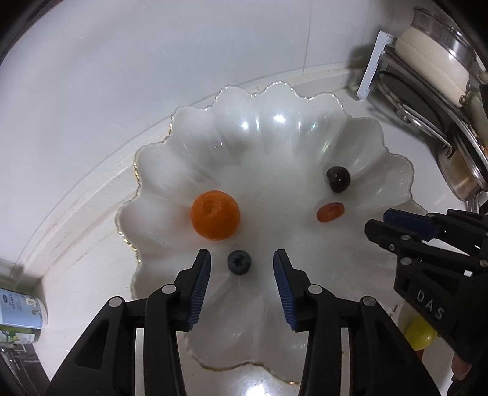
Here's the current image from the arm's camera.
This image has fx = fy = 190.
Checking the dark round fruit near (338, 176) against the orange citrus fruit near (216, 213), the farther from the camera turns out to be the dark round fruit.
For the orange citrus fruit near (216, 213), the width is 4.5 centimetres.
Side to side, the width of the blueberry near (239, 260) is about 2.2 centimetres.
